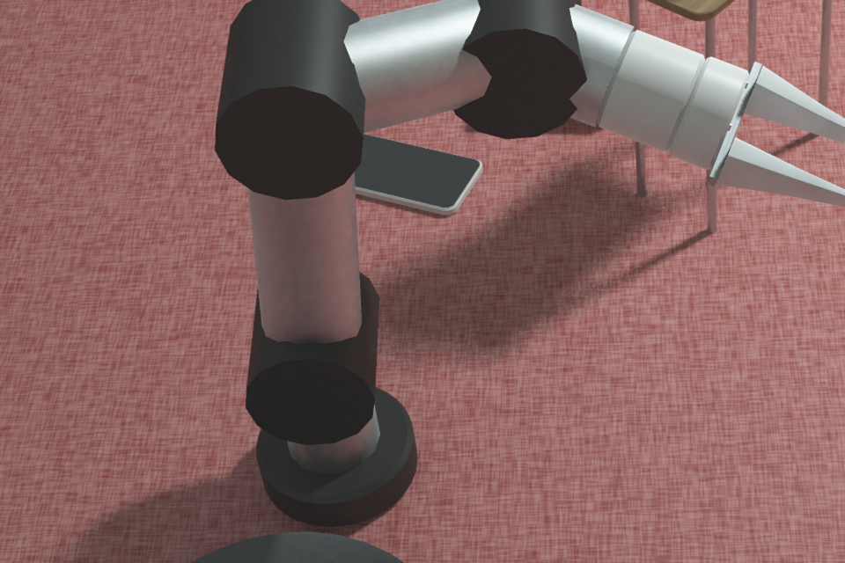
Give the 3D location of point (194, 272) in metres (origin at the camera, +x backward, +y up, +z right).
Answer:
(-1.583, 0.008, -0.193)

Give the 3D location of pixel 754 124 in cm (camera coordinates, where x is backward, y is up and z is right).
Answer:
(-163.4, 13.7, 29.0)

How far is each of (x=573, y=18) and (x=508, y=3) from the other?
4.6 cm

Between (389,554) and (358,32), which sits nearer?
(358,32)

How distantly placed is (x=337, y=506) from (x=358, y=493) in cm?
1.8

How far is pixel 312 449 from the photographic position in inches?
53.04

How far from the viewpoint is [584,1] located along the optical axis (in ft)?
5.869

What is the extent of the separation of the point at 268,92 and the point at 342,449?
0.344 m

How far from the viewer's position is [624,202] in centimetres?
158.3

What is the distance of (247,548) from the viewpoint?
1342 mm

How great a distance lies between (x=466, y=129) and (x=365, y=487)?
0.439m

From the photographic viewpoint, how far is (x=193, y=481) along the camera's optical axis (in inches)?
55.85

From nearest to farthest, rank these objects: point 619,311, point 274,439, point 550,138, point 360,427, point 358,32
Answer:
point 358,32 < point 360,427 < point 274,439 < point 619,311 < point 550,138

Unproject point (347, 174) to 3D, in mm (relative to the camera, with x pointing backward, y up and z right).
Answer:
(-1138, 65, -46)

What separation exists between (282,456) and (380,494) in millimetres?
80

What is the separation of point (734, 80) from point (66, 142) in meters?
0.758

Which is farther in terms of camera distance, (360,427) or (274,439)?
(274,439)

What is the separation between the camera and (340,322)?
49.69 inches

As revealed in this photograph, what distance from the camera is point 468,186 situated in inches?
63.37

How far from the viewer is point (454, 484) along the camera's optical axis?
1.388 metres

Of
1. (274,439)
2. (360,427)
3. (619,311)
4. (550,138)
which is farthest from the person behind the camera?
(550,138)

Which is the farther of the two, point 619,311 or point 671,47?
point 619,311

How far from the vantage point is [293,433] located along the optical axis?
4.297 feet
